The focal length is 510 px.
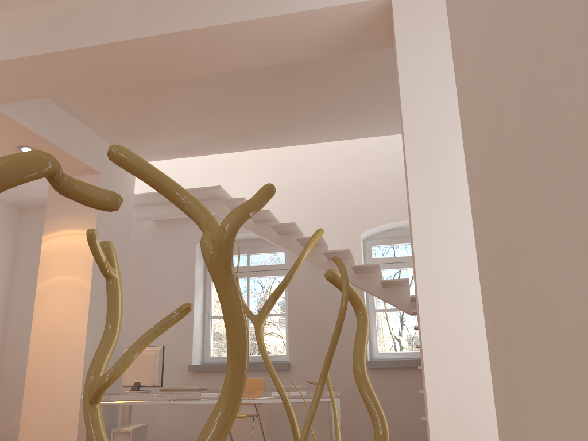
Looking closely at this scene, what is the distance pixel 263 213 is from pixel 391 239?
6.47 ft

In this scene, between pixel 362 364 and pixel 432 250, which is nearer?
pixel 362 364

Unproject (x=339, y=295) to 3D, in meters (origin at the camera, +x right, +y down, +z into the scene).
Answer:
(0.58, 0.96, 6.50)

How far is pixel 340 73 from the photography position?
174 inches

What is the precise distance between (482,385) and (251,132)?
3848 millimetres

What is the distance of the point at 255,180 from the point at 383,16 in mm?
4282

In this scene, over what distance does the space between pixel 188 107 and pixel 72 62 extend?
1523 millimetres

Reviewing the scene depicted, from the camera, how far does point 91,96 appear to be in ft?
15.5

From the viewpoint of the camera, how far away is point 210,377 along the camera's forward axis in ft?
21.6

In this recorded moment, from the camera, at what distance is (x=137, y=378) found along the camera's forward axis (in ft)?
16.0

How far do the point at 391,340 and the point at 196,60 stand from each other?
19.8ft

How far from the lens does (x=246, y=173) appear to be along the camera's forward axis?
7250mm

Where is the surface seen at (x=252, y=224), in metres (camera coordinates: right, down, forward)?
(-0.51, 0.05, 6.30)

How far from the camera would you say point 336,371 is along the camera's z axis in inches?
246

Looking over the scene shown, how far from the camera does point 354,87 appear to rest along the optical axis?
15.3ft

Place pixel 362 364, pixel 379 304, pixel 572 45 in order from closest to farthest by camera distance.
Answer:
pixel 572 45, pixel 362 364, pixel 379 304

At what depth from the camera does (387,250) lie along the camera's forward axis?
28.3 feet

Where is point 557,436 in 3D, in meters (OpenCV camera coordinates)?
(0.12, 0.10, 0.23)

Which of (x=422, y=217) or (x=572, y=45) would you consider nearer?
(x=572, y=45)

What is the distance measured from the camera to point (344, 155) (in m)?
7.00

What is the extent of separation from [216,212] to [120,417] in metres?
3.00

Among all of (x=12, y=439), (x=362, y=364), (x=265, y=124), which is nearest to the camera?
(x=362, y=364)

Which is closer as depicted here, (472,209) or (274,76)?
(472,209)
